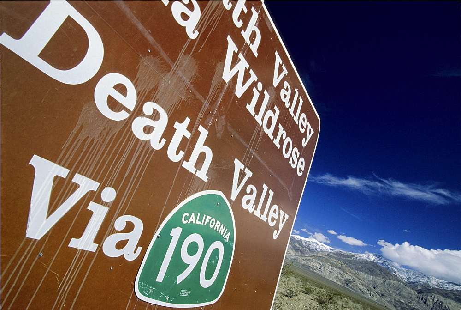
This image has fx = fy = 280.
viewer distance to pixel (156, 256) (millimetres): 1164
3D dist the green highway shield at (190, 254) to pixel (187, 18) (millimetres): 1092
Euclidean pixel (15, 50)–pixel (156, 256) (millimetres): 857
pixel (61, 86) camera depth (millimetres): 870
